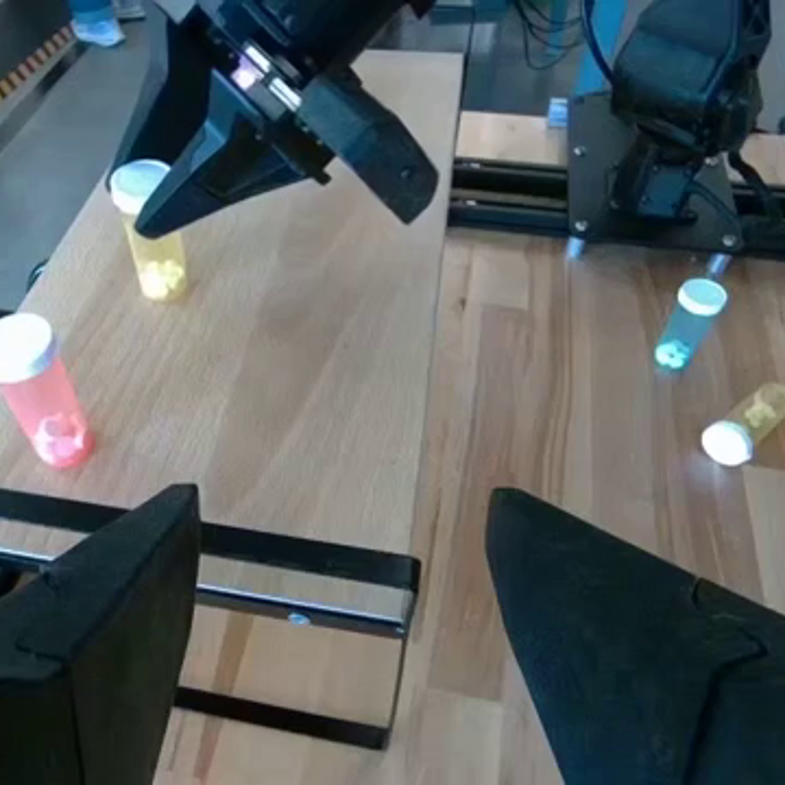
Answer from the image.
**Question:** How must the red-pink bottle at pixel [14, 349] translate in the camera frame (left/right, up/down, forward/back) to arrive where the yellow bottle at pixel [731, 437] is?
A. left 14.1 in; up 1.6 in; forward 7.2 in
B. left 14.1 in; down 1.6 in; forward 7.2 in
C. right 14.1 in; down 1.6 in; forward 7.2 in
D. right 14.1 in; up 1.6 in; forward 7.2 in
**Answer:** C. right 14.1 in; down 1.6 in; forward 7.2 in

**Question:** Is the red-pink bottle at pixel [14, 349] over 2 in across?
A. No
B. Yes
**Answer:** A. No

